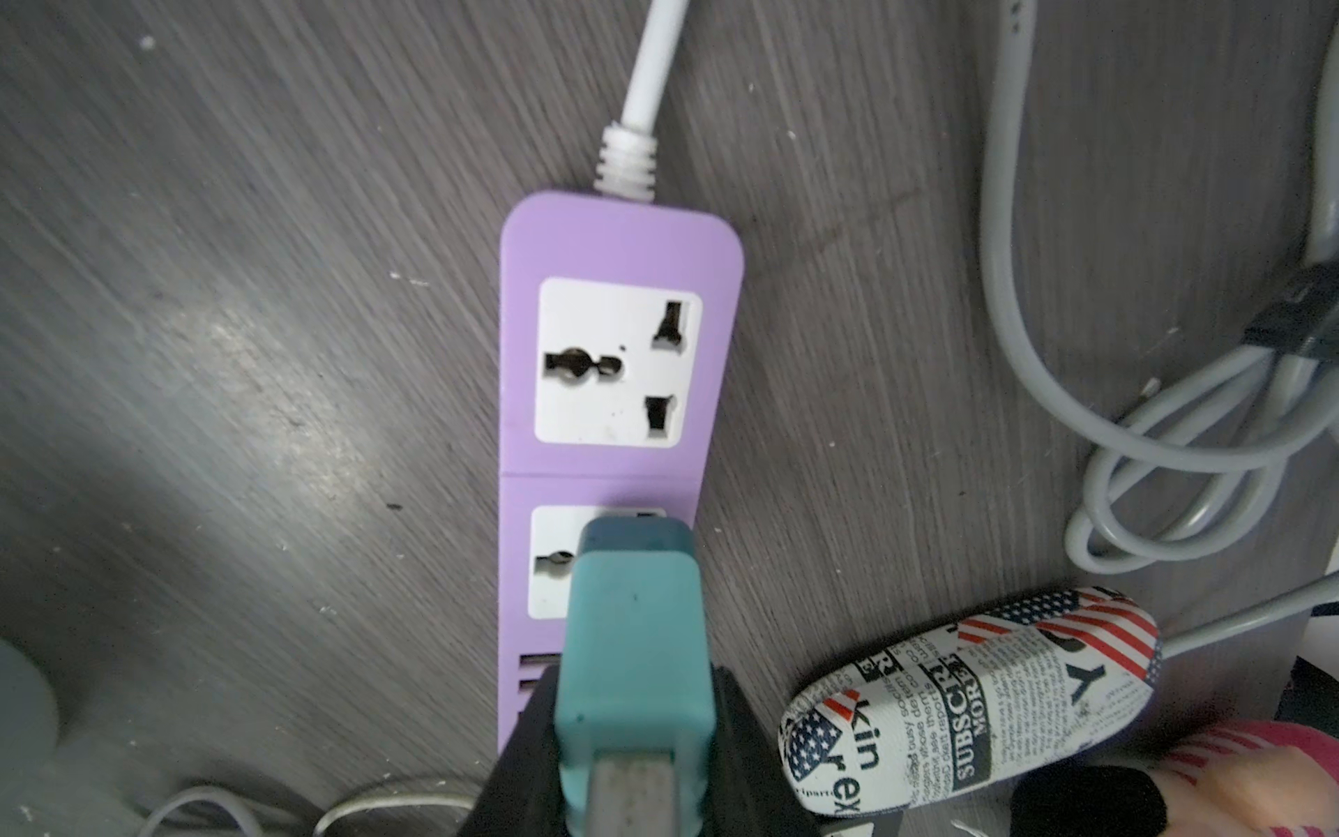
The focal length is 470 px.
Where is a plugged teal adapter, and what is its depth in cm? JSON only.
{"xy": [634, 672], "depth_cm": 8.2}
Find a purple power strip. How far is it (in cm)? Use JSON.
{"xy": [579, 236], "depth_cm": 8.7}
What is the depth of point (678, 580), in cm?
9.6
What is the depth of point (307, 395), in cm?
12.1
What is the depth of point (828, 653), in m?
0.196
